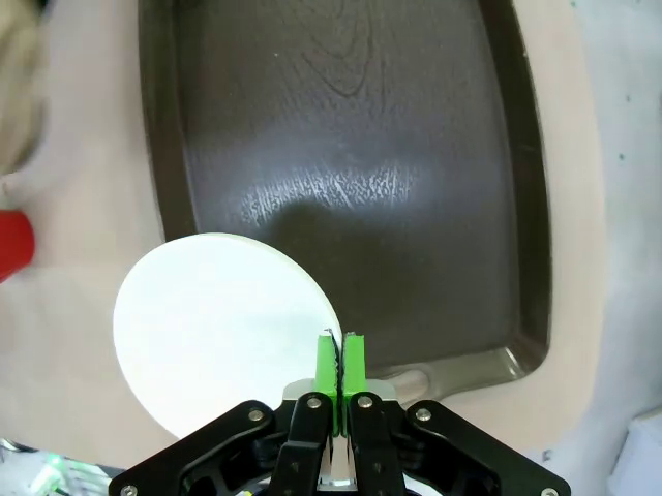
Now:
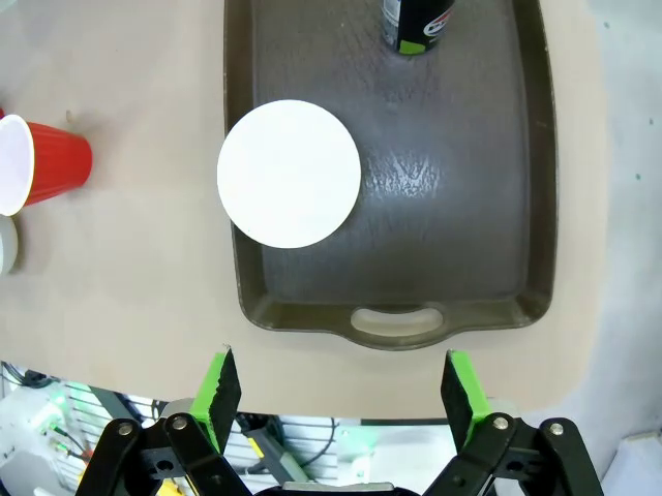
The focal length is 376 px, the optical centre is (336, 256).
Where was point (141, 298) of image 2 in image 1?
[106, 378]
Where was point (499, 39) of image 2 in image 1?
[466, 48]
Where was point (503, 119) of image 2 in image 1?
[479, 146]
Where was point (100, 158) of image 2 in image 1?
[40, 233]
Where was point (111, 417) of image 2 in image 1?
[108, 476]
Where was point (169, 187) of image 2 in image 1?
[112, 263]
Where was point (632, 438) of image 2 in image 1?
[643, 417]
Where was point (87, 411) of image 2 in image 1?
[84, 471]
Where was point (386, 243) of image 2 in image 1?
[355, 307]
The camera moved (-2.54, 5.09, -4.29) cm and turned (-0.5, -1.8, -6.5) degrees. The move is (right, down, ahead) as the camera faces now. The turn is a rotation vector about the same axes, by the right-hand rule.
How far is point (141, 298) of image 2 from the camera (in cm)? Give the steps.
Match in image 1: (106, 378)
Lens distortion: too large to triangulate
Depth ≈ 38.0 cm
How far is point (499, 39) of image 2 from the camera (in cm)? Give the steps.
Match in image 1: (466, 48)
Lens distortion: too large to triangulate
Depth ≈ 28.3 cm
